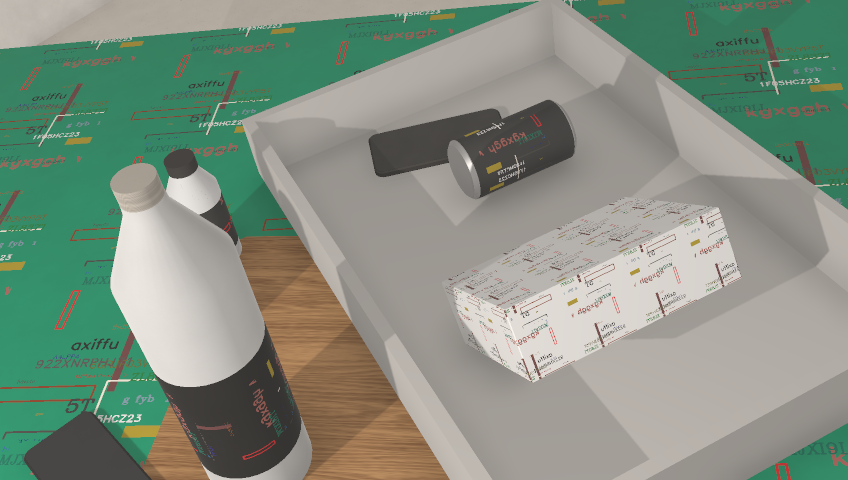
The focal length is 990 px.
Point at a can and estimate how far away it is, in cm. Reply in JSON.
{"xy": [512, 148], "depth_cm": 100.1}
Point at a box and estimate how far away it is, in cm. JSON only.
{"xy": [591, 283], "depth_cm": 75.5}
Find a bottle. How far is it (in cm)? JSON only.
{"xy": [204, 335], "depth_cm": 67.0}
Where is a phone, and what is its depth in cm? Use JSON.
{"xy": [423, 142], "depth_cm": 110.8}
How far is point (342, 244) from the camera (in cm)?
101.6
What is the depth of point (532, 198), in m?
1.02
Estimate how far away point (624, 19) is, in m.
1.25
